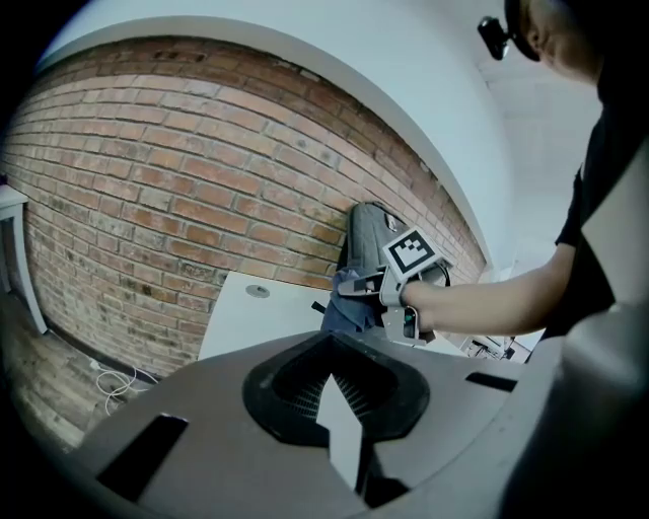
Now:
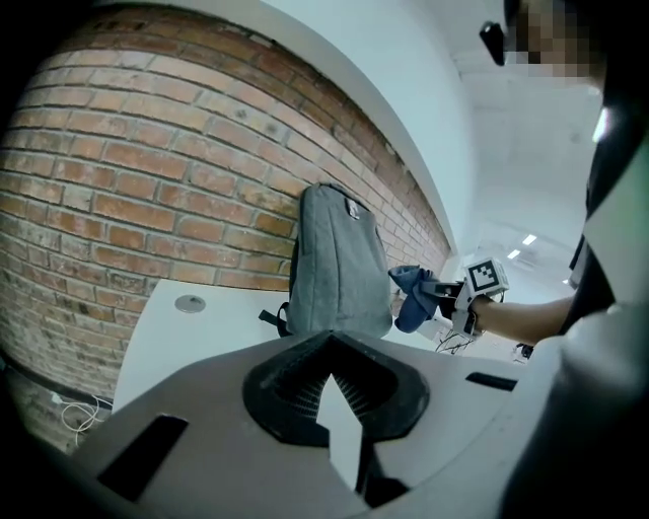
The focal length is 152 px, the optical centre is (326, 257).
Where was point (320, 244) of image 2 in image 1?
[367, 251]
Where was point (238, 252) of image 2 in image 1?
[296, 255]
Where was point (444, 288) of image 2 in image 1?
moved
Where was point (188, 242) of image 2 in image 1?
[257, 244]
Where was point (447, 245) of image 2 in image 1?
[482, 258]
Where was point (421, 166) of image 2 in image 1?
[453, 182]
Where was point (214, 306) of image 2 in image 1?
[276, 295]
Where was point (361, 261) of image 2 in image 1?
hidden
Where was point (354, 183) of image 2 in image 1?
[392, 200]
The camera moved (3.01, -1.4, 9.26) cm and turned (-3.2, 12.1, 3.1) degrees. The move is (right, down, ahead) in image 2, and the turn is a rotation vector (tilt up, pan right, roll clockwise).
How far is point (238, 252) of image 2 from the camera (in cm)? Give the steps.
Same point in image 1: (296, 255)
Lens distortion: too large to triangulate
Depth: about 37.2 cm
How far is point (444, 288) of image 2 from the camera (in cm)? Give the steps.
Same point in image 1: it moved, so can't triangulate
Depth: about 28.7 cm
